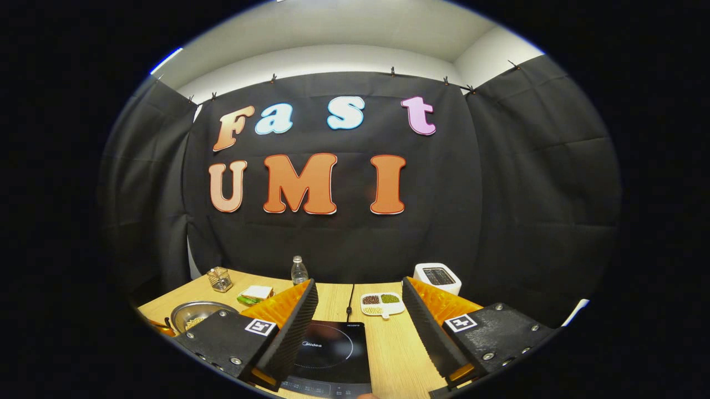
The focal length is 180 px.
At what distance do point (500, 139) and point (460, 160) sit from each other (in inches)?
12.18

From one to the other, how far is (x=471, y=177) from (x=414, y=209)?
0.404m

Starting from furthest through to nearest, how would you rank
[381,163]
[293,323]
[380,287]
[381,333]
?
[381,163] > [380,287] > [381,333] > [293,323]

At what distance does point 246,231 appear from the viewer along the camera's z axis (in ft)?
2.543

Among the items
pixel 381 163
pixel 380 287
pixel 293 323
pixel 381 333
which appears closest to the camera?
pixel 293 323

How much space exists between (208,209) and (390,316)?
3.545 feet

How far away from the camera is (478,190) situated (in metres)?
0.806

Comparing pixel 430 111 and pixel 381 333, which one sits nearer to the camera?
pixel 381 333

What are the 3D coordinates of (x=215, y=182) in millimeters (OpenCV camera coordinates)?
(-790, -139, 754)

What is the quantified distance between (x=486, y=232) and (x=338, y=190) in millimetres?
830

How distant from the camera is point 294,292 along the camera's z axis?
0.118m

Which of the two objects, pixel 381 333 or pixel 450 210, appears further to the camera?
pixel 450 210

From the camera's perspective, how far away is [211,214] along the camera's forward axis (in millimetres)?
758

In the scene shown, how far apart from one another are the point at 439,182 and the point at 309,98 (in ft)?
2.751

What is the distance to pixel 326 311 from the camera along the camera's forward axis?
0.513m

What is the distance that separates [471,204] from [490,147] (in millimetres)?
400

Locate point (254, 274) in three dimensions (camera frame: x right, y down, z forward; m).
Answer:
(-0.562, 0.439, 0.787)

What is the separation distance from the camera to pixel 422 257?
801mm

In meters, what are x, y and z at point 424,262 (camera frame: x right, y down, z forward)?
(0.340, 0.337, 0.802)

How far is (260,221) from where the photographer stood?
776 millimetres

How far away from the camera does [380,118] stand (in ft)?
2.594

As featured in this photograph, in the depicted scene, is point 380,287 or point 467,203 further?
point 467,203

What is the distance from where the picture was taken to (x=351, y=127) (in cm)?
77.9
